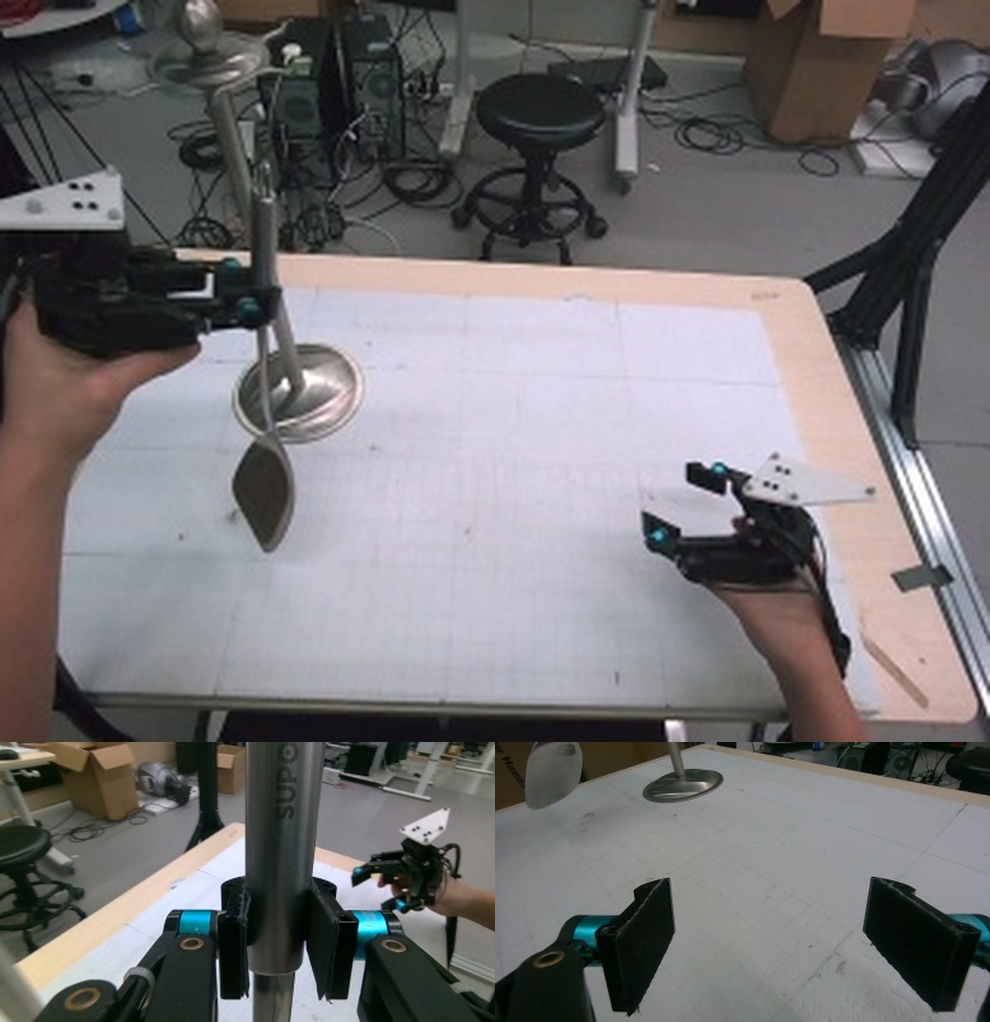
[request] Measure how far the shiny tube near (279,849) and point (35,857) are from each other.
[reply] Roughly 4.0 feet
[request] Measure how far point (35,857) and point (92,821) are from each other.
[reply] Roughly 4.0 feet
[request] Measure how far point (150,800) and point (369,790) are from each other.
[reply] Roughly 7.6 feet
